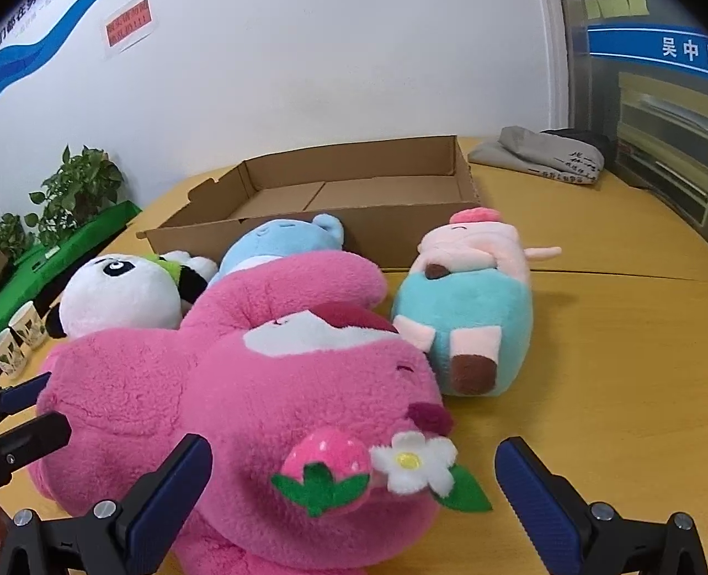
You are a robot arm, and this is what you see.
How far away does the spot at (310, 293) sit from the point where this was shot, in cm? 20.3
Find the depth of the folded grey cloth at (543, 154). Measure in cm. 65.4
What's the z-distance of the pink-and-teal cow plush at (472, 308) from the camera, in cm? 19.1
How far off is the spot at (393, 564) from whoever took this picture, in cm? 14.9
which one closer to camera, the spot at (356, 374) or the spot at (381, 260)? spot at (356, 374)
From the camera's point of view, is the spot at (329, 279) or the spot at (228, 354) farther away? spot at (329, 279)
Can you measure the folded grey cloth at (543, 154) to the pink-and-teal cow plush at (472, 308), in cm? 67.7
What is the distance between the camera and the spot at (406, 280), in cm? 23.6
